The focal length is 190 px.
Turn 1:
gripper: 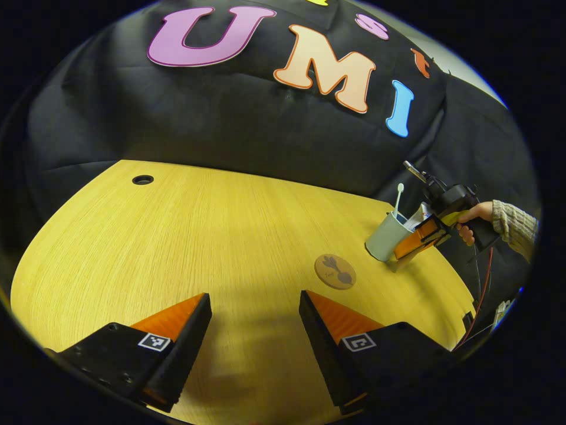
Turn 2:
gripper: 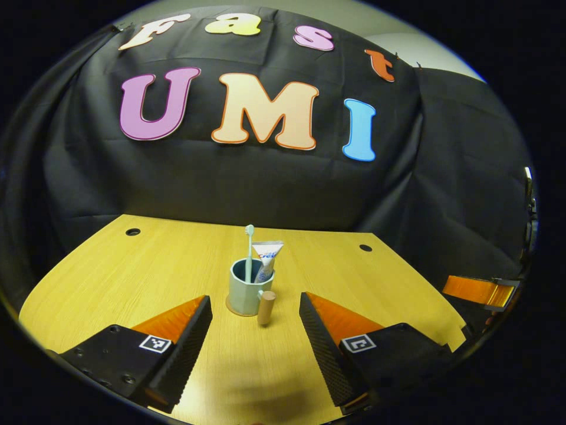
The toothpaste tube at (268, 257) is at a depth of 10.5 inches.
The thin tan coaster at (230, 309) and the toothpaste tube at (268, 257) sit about 6.3 inches from each other.
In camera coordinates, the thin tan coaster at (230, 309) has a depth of 12.1 inches.
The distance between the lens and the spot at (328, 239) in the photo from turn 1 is 15.4 inches.
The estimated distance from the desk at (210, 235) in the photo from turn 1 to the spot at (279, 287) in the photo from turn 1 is 5.5 inches.
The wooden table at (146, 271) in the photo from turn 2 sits 13.2 inches from the camera.
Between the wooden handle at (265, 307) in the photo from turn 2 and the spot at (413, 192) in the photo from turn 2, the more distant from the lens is the spot at (413, 192) in the photo from turn 2.
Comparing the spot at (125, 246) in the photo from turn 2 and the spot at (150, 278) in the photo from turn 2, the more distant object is the spot at (125, 246) in the photo from turn 2.
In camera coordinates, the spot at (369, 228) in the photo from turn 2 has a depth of 33.3 inches.
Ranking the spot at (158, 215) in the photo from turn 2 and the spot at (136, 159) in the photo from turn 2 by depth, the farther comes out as the spot at (158, 215) in the photo from turn 2.
